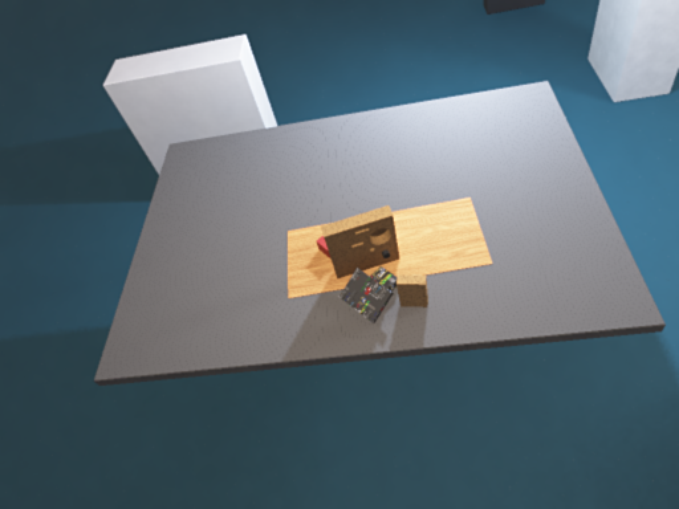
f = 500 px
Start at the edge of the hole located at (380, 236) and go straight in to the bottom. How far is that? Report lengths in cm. 2.5 centimetres
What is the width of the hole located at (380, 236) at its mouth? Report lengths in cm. 5.0 centimetres
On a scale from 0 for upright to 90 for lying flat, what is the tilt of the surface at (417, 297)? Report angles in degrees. 0 degrees
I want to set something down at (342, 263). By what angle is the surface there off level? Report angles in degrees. 90 degrees
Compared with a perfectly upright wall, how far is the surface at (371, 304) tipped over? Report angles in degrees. 61 degrees
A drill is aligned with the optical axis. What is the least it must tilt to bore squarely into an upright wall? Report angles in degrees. 50 degrees
